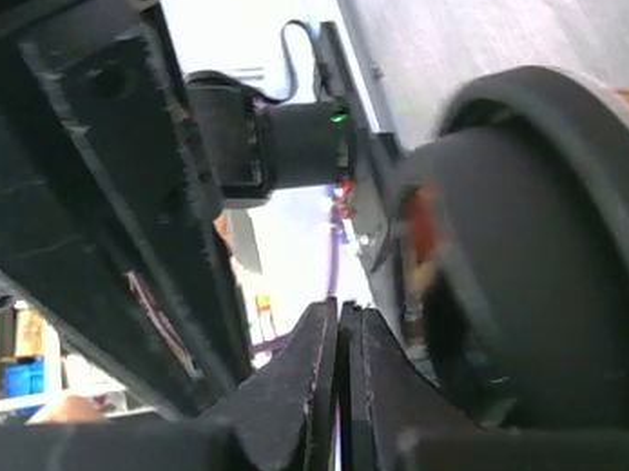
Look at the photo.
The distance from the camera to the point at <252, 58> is 0.863 meters.
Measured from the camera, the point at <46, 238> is 0.146 meters away.
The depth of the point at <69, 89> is 0.134 meters.
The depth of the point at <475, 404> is 0.107 meters.
